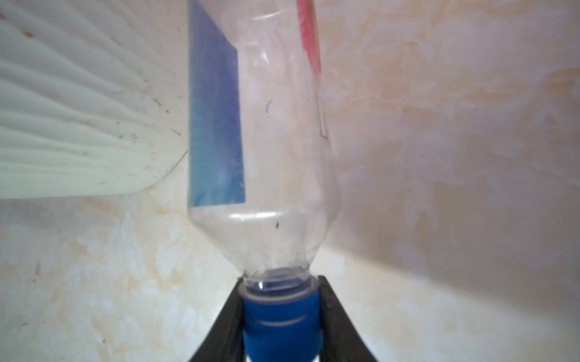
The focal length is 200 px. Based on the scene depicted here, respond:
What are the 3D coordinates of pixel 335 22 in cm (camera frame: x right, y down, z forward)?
(4.3, -11.2, 16.3)

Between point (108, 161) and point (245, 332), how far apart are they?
145mm

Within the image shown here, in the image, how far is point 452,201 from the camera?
124 millimetres

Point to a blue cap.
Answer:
[283, 322]

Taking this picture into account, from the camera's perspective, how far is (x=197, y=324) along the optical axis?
0.558 feet

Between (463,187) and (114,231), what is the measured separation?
0.31m

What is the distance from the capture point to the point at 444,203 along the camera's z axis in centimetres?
12.5

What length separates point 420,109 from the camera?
0.14 meters

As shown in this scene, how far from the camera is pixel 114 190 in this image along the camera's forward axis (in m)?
0.18

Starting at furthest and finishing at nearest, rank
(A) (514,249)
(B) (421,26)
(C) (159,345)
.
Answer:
(C) (159,345), (B) (421,26), (A) (514,249)

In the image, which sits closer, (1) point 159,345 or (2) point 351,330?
(2) point 351,330

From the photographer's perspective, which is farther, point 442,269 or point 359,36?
point 359,36

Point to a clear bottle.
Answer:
[276,157]

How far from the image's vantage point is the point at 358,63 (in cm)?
15.3

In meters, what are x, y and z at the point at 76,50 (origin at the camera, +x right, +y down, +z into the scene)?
(-0.101, -0.056, 0.100)

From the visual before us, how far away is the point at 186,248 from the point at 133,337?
0.318 ft

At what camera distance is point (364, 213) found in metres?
0.14

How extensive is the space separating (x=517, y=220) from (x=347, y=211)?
0.09m

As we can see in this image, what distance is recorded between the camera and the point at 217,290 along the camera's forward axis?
0.551ft
